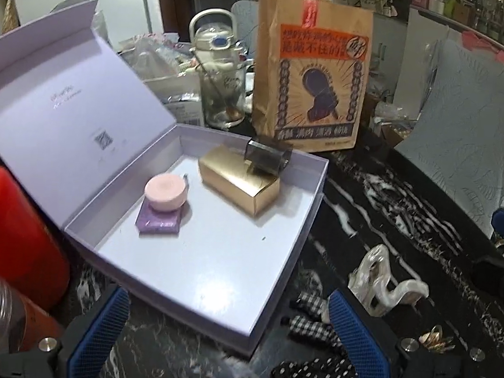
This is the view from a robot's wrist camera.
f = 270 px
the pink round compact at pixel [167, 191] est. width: 5 cm
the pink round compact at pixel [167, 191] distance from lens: 31 cm
